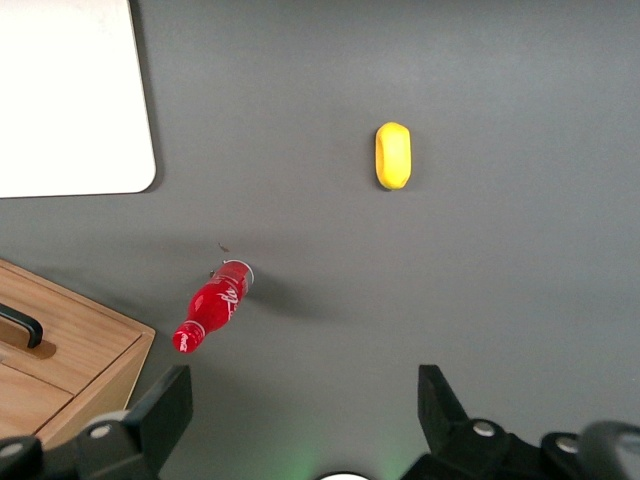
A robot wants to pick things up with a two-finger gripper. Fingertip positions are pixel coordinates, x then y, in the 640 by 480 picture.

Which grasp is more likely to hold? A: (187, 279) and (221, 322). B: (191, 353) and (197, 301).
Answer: B

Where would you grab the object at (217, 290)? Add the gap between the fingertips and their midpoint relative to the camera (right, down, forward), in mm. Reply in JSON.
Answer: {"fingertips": [[183, 302], [216, 344]], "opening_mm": 59, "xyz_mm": [-134, 90, 415]}

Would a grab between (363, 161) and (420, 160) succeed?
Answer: Yes

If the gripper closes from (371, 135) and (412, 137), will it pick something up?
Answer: Yes

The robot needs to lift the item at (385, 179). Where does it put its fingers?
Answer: [[368, 156], [416, 154]]

